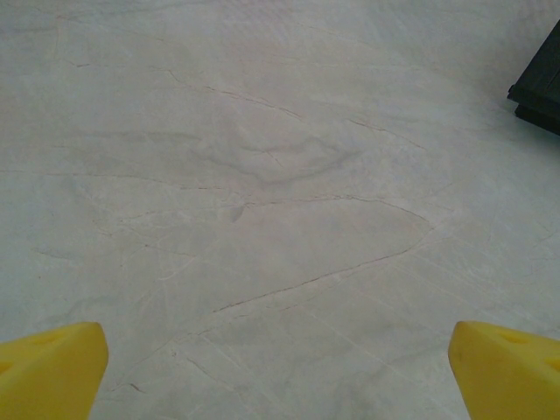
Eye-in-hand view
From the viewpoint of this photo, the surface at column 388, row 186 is 8 inches away.
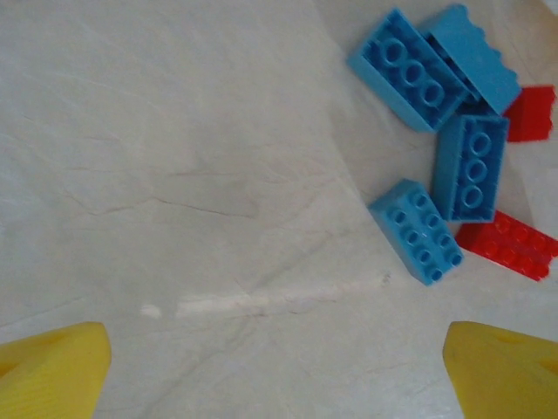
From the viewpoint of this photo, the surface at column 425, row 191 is 8 inches away.
